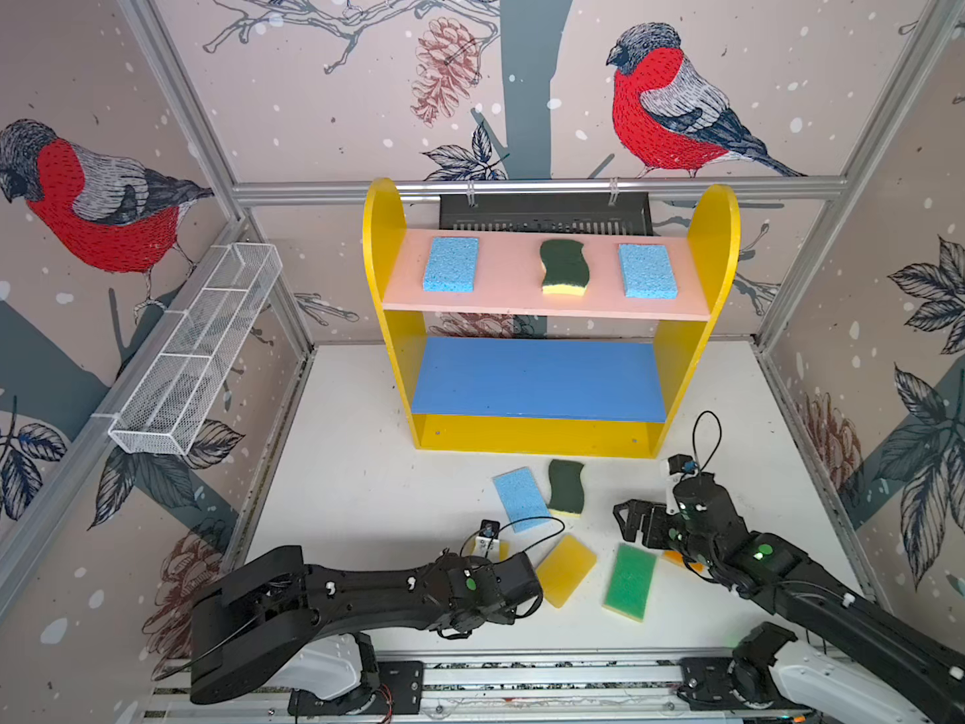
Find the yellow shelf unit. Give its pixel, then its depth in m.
(565, 394), 0.961 m
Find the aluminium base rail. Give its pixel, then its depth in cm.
(437, 684), 76.2 cm
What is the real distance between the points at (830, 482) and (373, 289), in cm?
100.3
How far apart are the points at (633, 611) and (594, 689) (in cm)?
13.6
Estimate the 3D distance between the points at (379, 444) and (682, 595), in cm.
66.7
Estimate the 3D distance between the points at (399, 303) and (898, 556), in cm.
95.3
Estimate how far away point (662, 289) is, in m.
0.722
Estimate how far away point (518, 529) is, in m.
0.910
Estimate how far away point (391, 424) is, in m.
1.079
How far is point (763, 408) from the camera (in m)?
1.118
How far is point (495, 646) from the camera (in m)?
0.788
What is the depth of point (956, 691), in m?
0.428
